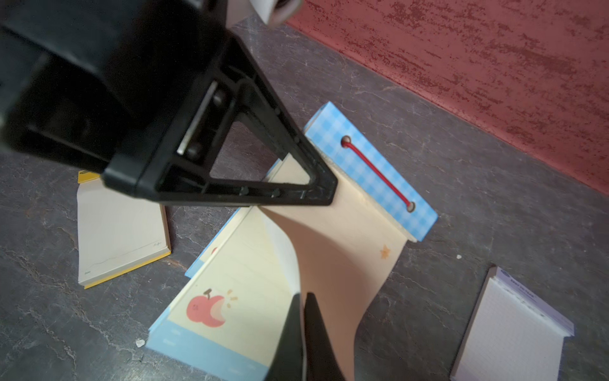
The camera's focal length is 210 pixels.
Say which is more distant from the camera: point <491, 301> or the blue checked binding at <372, 171>.
Answer:
point <491, 301>
Which one is closer up, point <329, 86> or point <74, 284>?
Answer:
point <74, 284>
Which is closer to where the photo was taken from, point <356, 61> or point <99, 200>?
Answer:
point <99, 200>
distance camera point <399, 54>
Answer in m. Roughly is fine. Just the number.
Answer:
0.47
In three-dimensional space, how far apart are the blue checked binding at <372, 171> and point <329, 86>? Answer in m. Roughly is fine. Just the number.
Answer:
0.40
Estimate depth: point <433, 287>. Answer in m. Roughly is fine. Just the number.
Answer:
0.28
Could you tell me how far apart point <356, 61> and point <433, 287> really are? Answer in m. Roughly is fine. Just the number.
Answer:
0.48
